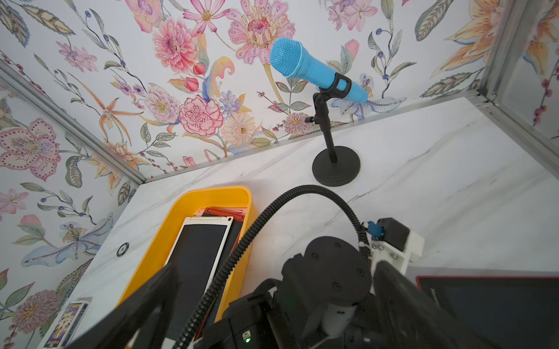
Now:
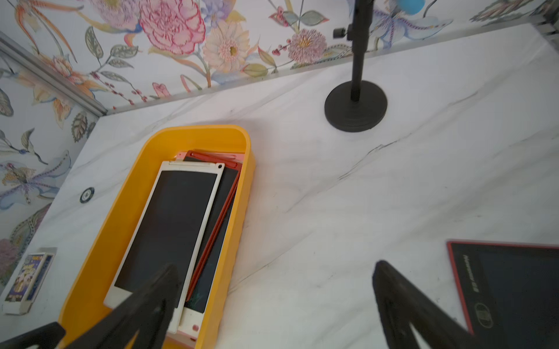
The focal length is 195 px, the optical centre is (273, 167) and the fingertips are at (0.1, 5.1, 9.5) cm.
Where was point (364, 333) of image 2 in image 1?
out of view
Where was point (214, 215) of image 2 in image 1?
[222, 259]
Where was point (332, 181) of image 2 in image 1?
[319, 227]
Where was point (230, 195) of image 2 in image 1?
[236, 242]
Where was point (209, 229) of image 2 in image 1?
[217, 271]
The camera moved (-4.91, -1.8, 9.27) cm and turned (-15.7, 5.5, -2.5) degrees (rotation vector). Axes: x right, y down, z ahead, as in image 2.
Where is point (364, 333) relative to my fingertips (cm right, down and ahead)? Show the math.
Same point in image 1: out of view, so can't triangulate
Estimated depth ≈ 24.1 cm
Right of the camera ≈ 11.3 cm
Down from the camera ≈ 19.2 cm
From the fingertips = (right, down, depth) - fingertips = (11.3, 19.2, 24.1) - (0.1, 5.1, 9.5) = (11.2, 14.1, 14.6) cm
Is that point where the fingertips would close? no
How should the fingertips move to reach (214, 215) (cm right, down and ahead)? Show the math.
Same point in image 1: (222, 259)
Lens distortion: small, but non-square pixels can throw off triangulation
Estimated depth ≈ 34.1 cm
Right of the camera ≈ -10.3 cm
Down from the camera ≈ 7.8 cm
From the fingertips = (right, down, depth) - fingertips = (-10.3, 7.8, 34.1) - (0.1, 5.1, 9.5) = (-10.4, 2.7, 24.6) cm
Is that point where the fingertips would close? no
